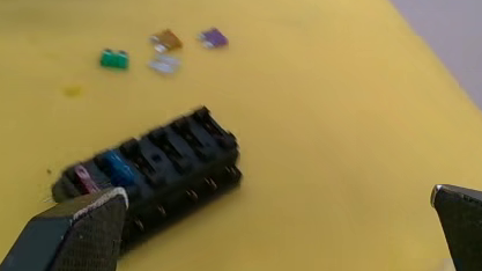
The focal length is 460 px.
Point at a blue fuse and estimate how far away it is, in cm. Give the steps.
Pixel: (120, 171)
Edge pixels: (112, 150), (126, 186)
Apparent span = sqrt((126 - 112)^2 + (186 - 150)^2) = 39 px
Actual span ≈ 1.9 cm
Distance from the camera = focal length * actual span / apparent span = 460 * 1.9 / 39 = 22.4 cm
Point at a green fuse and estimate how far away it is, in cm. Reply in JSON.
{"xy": [118, 60], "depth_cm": 29.8}
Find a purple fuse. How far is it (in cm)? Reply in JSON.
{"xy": [213, 38], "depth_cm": 34.3}
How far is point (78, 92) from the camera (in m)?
0.279
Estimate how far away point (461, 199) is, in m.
0.093
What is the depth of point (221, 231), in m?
0.245
